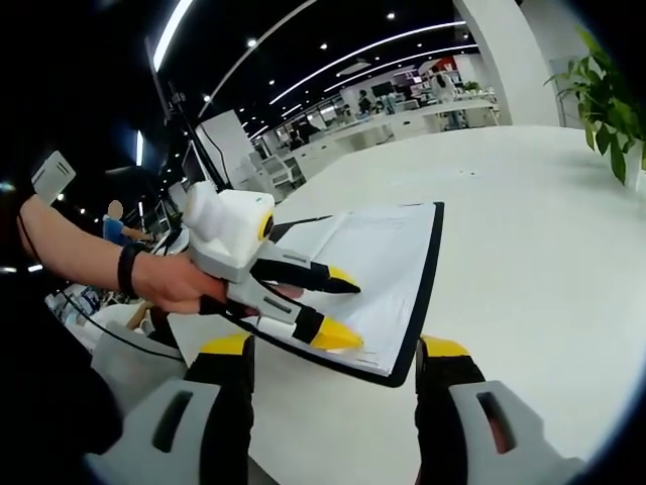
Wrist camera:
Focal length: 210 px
### Distance of pixel column 398, row 170 relative to pixel column 434, row 127?
A. 47 cm
B. 244 cm
C. 81 cm
D. 141 cm
B.

### depth from camera for pixel column 289, row 243
A. 29 cm
B. 49 cm
B.

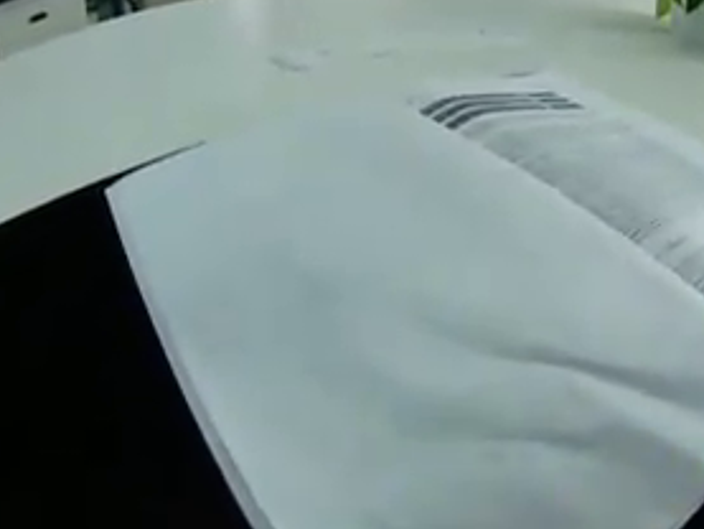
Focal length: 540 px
### Distance of pixel column 359, row 364 relative to pixel column 532, row 212?
A. 7 cm
B. 12 cm
C. 4 cm
B.

### depth from camera for pixel column 143, row 344
A. 38 cm
B. 19 cm
C. 5 cm
D. 9 cm
B.

